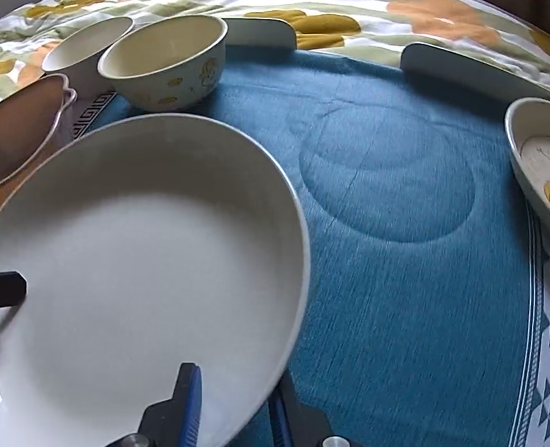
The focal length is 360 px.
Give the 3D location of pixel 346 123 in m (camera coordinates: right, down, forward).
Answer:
(0.057, -0.080, 0.271)

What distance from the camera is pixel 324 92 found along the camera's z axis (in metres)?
0.296

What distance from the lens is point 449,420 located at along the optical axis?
15.0 cm

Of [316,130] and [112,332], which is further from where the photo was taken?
[316,130]

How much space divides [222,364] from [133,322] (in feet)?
0.144

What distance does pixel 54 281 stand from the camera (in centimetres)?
14.5

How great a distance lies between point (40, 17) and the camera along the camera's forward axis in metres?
0.833

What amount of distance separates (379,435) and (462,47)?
0.798 m

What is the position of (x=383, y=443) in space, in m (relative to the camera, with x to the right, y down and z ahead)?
(0.059, 0.107, 0.148)

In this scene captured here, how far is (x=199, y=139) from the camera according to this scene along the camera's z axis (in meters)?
0.157

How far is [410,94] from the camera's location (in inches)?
11.32

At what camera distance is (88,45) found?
34.0cm

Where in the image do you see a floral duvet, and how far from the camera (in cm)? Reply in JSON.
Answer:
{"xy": [345, 10], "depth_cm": 74.1}

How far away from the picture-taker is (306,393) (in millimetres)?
168

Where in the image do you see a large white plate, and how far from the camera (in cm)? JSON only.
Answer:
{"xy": [138, 263], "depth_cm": 14.7}

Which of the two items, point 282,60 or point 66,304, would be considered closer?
point 66,304

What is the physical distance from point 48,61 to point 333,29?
59.5 cm

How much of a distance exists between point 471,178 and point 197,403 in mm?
240

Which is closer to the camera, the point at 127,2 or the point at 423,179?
the point at 423,179

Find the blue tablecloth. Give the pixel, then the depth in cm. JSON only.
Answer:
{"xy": [403, 239], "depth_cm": 21.3}
